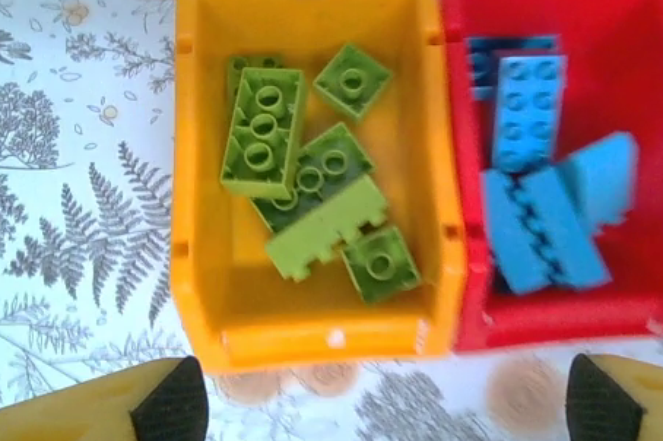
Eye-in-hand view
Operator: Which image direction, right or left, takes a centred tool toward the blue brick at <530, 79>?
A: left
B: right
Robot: B
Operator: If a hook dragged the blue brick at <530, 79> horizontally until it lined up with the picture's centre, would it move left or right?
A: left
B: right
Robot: A
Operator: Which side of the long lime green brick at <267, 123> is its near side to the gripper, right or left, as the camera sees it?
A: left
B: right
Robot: B
